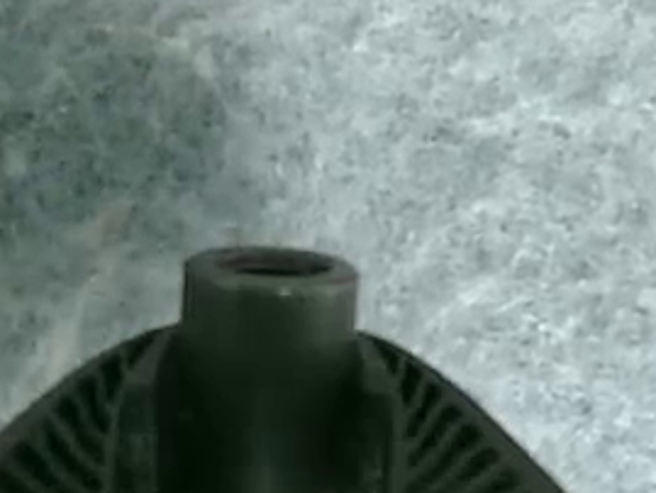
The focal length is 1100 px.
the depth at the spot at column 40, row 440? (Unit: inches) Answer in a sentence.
The distance from the camera to the spot at column 40, row 440 is 4.1 in.
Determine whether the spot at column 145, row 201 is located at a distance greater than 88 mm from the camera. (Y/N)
Y.
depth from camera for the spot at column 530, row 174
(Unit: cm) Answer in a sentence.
Seen from the camera, the spot at column 530, row 174 lies at a depth of 18.0 cm.
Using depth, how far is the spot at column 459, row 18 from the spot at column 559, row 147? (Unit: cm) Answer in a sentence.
The spot at column 559, row 147 lies at a distance from the spot at column 459, row 18 of about 2.7 cm.
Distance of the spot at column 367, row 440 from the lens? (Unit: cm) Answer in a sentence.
From where the picture was taken, the spot at column 367, row 440 is about 11.8 cm away.
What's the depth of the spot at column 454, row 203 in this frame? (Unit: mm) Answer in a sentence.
The spot at column 454, row 203 is at a depth of 179 mm.
